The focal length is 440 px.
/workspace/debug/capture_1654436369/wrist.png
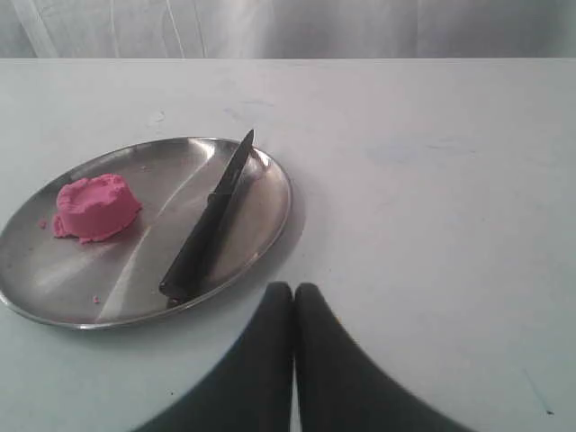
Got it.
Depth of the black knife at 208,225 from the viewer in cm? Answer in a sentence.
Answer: Seen from the camera, the black knife at 208,225 lies at a depth of 39.2 cm.
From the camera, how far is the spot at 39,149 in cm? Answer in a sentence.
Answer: The distance from the camera to the spot at 39,149 is 59.6 cm.
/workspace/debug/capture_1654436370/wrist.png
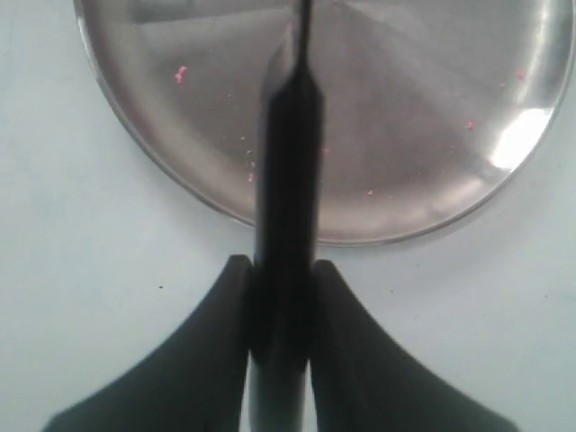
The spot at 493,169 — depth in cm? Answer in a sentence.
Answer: The spot at 493,169 sits 25.9 cm from the camera.
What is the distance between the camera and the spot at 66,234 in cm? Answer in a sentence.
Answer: From the lens, the spot at 66,234 is about 23.2 cm away.
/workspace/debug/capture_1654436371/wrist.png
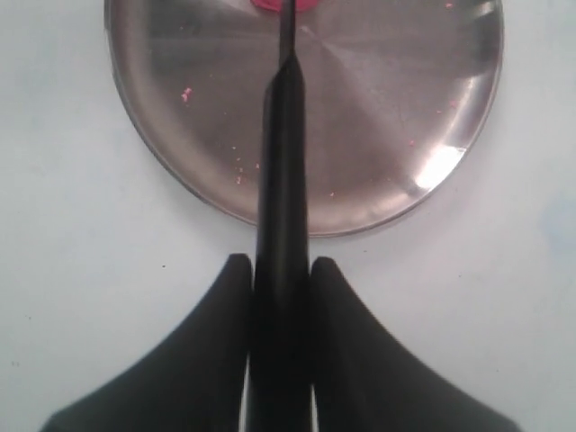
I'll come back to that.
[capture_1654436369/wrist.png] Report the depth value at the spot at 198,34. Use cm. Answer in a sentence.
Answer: The estimated depth of the spot at 198,34 from the camera is 78.7 cm.
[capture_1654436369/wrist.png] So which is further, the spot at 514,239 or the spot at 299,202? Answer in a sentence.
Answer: Depth comparison of the spot at 514,239 and the spot at 299,202: the farther is the spot at 299,202.
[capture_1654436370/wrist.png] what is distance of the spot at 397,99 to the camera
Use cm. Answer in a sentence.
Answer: The distance from the camera to the spot at 397,99 is 25.4 cm.
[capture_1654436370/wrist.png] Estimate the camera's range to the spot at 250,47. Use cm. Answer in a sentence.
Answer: The z-distance from the camera to the spot at 250,47 is 24.6 cm.
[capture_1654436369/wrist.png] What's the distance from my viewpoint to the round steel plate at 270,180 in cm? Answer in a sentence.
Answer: The scene depth at the round steel plate at 270,180 is 46.4 cm.
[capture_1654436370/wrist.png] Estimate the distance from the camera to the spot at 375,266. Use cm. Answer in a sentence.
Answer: The distance between the lens and the spot at 375,266 is 25.5 cm.
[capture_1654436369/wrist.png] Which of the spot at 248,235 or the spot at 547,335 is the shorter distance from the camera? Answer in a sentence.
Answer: Of the spot at 248,235 and the spot at 547,335, the shallower in depth is the spot at 547,335.
